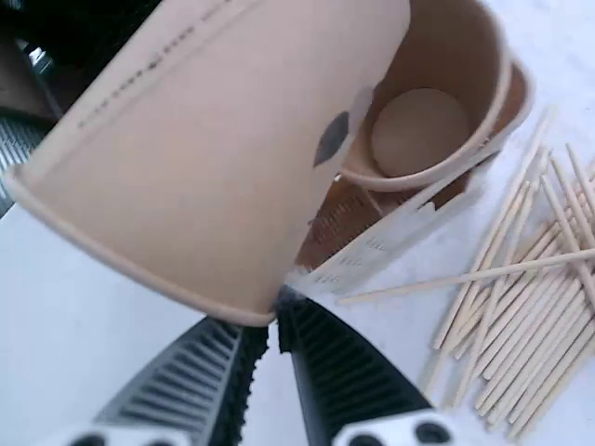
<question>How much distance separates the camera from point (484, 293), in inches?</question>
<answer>Estimated at 11.0 inches.</answer>
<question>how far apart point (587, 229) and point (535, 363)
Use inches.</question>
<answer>approx 3.5 inches</answer>
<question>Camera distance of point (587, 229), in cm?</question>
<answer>Close to 25.9 centimetres.</answer>
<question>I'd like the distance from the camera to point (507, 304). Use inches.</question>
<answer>It's 10.8 inches away.</answer>
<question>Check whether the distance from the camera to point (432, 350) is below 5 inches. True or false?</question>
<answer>False</answer>
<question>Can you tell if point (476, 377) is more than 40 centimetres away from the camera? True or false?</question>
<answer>False</answer>
